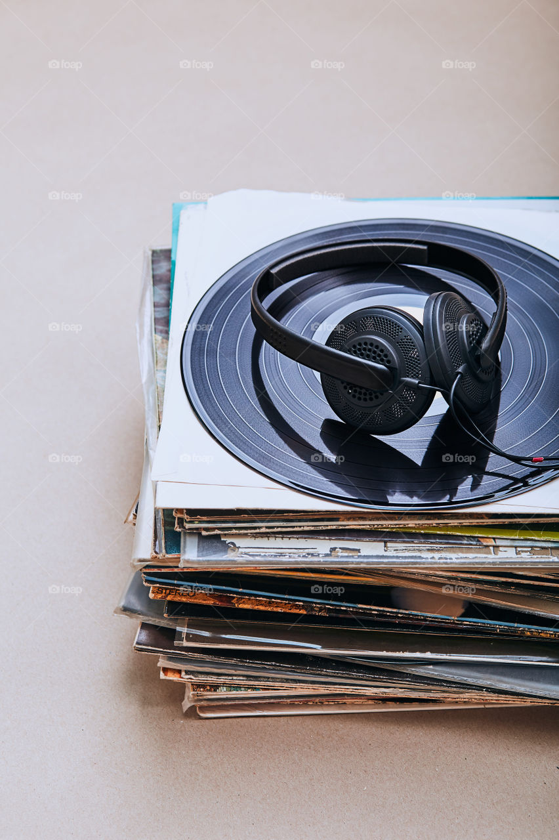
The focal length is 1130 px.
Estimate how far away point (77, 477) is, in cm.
89.5
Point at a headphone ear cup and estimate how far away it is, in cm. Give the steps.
Location: (386, 350)
Endpoints: (379, 306), (381, 434)
Apparent size = √((381 − 379)² + (434 − 306)²) = 128 px
Real size ≈ 7.4 cm
Depth = focal length × real size ÷ apparent size = 1130 × 7.4 ÷ 128 = 65.3 cm
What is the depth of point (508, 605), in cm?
68.0
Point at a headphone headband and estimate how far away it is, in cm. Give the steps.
Location: (363, 257)
Endpoints: (252, 315), (502, 282)
Apparent size = √((502 − 252)² + (315 − 282)²) = 252 px
Real size ≈ 16.7 cm
Depth = focal length × real size ÷ apparent size = 1130 × 16.7 ÷ 252 = 74.9 cm
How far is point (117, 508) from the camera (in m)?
0.875
